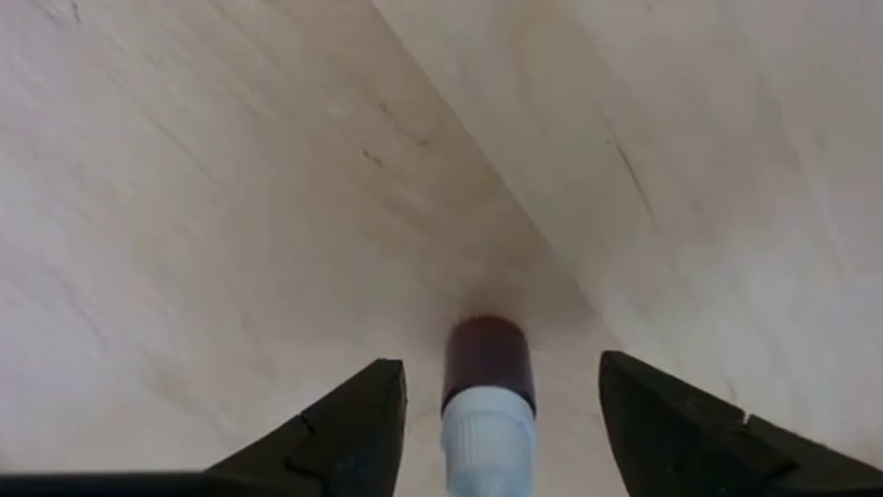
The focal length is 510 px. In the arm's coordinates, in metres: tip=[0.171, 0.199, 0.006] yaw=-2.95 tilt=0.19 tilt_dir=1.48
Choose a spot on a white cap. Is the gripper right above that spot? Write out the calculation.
White cap: at (488, 410)
Going straight down, the gripper lands at: (504, 369)
Error right in the picture ~ -0.004 m
Error up in the picture ~ 0.003 m
Picture right, in the arm's axes = (cos(yaw), sin(yaw)) = (cos(-2.95), sin(-2.95)) = (-0.982, -0.190)
Picture up, in the arm's axes = (-sin(yaw), cos(yaw)) = (0.190, -0.982)
Move = error right * picture right + error up * picture up = -0.004 * (-0.982, -0.190) + 0.003 * (0.190, -0.982) = (0.004, -0.002) m
Target = tip + move = (0.171, 0.199) + (0.004, -0.002) = (0.175, 0.197) m
Distance to move = sqrt(0.004**2 + (-0.002)**2) = 0.004 m
Lined up (within 0.02 m)? 0.004 < 0.02, so yes
